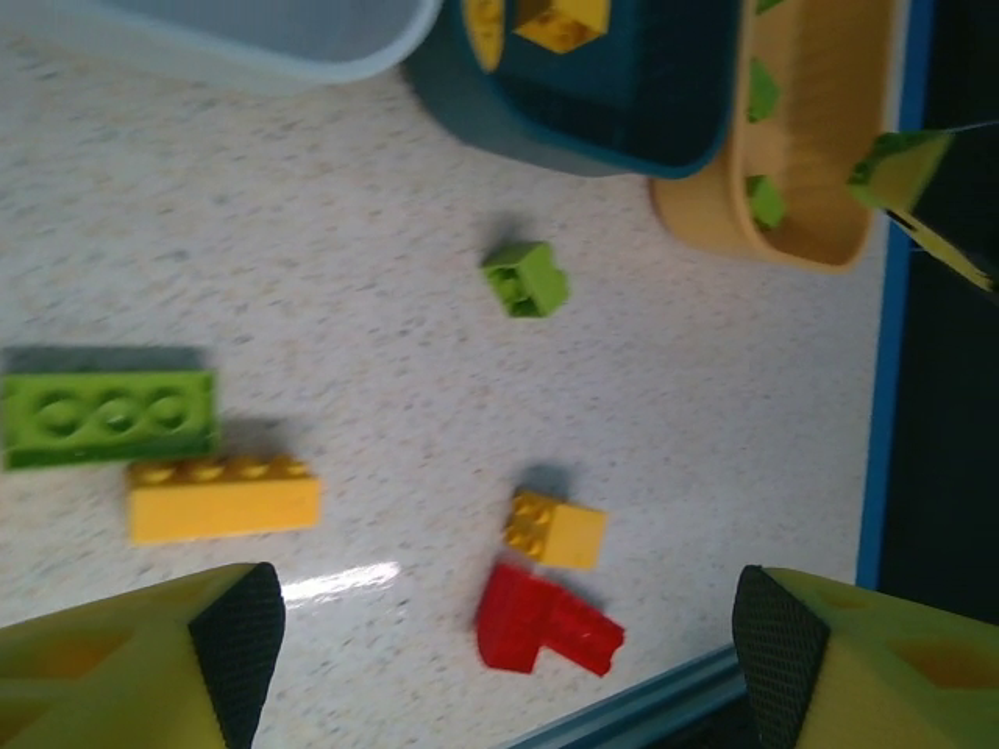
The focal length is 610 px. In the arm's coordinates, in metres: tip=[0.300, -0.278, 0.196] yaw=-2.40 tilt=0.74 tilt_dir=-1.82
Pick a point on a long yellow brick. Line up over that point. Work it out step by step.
Long yellow brick: at (222, 500)
Where the gripper would land: (227, 426)
Error right in the image ~ -0.009 m
Error up in the image ~ -0.020 m
Image right, in the arm's axes = (cos(yaw), sin(yaw)) = (cos(-2.40), sin(-2.40)) = (-0.737, -0.675)
Image up, in the arm's axes = (-sin(yaw), cos(yaw)) = (0.675, -0.737)
Move = error right * image right + error up * image up = -0.009 * (-0.737, -0.675) + (-0.020) * (0.675, -0.737) = (-0.007, 0.021) m
Goal = tip + move = (0.300, -0.278) + (-0.007, 0.021) = (0.293, -0.257) m
Distance to move = sqrt((-0.007)**2 + 0.021**2) = 0.022 m
Already lined up (within 0.02 m)? 0.022 >= 0.02, so no
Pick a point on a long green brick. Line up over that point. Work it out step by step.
Long green brick: at (106, 415)
Where the gripper would land: (227, 426)
Error right in the image ~ -0.041 m
Error up in the image ~ 0.010 m
Image right, in the arm's axes = (cos(yaw), sin(yaw)) = (cos(-2.40), sin(-2.40)) = (-0.737, -0.675)
Image up, in the arm's axes = (-sin(yaw), cos(yaw)) = (0.675, -0.737)
Move = error right * image right + error up * image up = -0.041 * (-0.737, -0.675) + 0.010 * (0.675, -0.737) = (0.037, 0.020) m
Goal = tip + move = (0.300, -0.278) + (0.037, 0.020) = (0.337, -0.258) m
Distance to move = sqrt(0.037**2 + 0.020**2) = 0.042 m
Already lined up (within 0.02 m)? 0.042 >= 0.02, so no
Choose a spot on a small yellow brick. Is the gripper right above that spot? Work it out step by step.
Small yellow brick: at (556, 526)
Where the gripper would land: (227, 426)
Error right in the image ~ 0.144 m
Error up in the image ~ -0.062 m
Image right, in the arm's axes = (cos(yaw), sin(yaw)) = (cos(-2.40), sin(-2.40)) = (-0.737, -0.675)
Image up, in the arm's axes = (-sin(yaw), cos(yaw)) = (0.675, -0.737)
Move = error right * image right + error up * image up = 0.144 * (-0.737, -0.675) + (-0.062) * (0.675, -0.737) = (-0.148, -0.052) m
Goal = tip + move = (0.300, -0.278) + (-0.148, -0.052) = (0.152, -0.330) m
Distance to move = sqrt((-0.148)**2 + (-0.052)**2) = 0.157 m
Lined up (within 0.02 m)? 0.157 >= 0.02, so no
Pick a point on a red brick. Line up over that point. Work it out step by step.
Red brick: at (556, 623)
Where the gripper would land: (227, 426)
Error right in the image ~ 0.157 m
Error up in the image ~ -0.122 m
Image right, in the arm's axes = (cos(yaw), sin(yaw)) = (cos(-2.40), sin(-2.40)) = (-0.737, -0.675)
Image up, in the arm's axes = (-sin(yaw), cos(yaw)) = (0.675, -0.737)
Move = error right * image right + error up * image up = 0.157 * (-0.737, -0.675) + (-0.122) * (0.675, -0.737) = (-0.198, -0.016) m
Goal = tip + move = (0.300, -0.278) + (-0.198, -0.016) = (0.102, -0.294) m
Distance to move = sqrt((-0.198)**2 + (-0.016)**2) = 0.199 m
Already lined up (within 0.02 m)? 0.199 >= 0.02, so no
